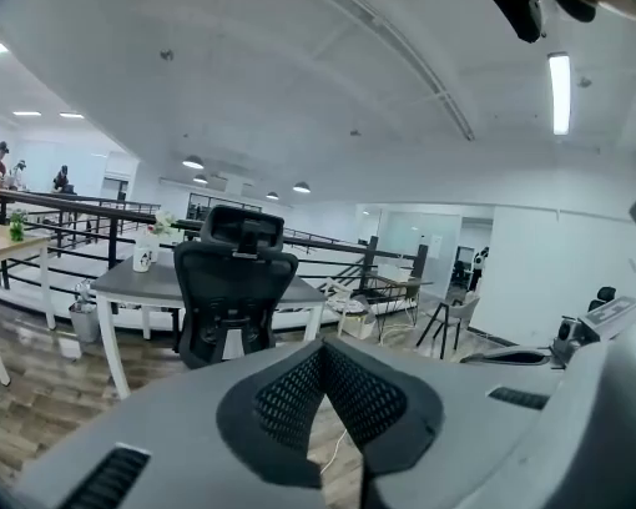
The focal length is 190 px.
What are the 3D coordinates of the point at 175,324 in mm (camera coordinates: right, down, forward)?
(-770, 389, 859)

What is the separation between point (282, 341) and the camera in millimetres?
1747

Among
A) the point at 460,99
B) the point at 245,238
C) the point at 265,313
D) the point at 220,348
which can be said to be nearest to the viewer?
the point at 245,238

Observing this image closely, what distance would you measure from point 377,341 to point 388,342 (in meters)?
0.148

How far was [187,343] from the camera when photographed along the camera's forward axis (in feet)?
2.385

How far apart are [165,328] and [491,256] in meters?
4.110

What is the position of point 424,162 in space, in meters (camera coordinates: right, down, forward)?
(2.071, -1.772, 3.099)

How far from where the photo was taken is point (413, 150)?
3.240 m

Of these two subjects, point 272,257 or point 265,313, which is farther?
point 265,313

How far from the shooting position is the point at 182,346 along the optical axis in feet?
2.383

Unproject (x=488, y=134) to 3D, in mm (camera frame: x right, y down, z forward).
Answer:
(2796, -1950, 2062)

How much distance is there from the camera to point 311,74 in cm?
204.6

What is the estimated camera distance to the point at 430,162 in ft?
9.884

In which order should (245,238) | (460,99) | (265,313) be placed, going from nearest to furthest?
(245,238)
(265,313)
(460,99)

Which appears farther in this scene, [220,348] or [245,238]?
[220,348]

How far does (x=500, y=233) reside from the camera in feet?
7.067

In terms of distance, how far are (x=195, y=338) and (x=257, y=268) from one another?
0.454 metres

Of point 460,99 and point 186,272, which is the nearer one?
point 186,272

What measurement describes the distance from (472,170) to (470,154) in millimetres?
311

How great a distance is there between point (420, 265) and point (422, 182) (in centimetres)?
159.7

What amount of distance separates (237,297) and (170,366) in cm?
97.7

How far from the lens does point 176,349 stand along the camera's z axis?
2.816ft

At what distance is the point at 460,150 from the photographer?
8.435ft
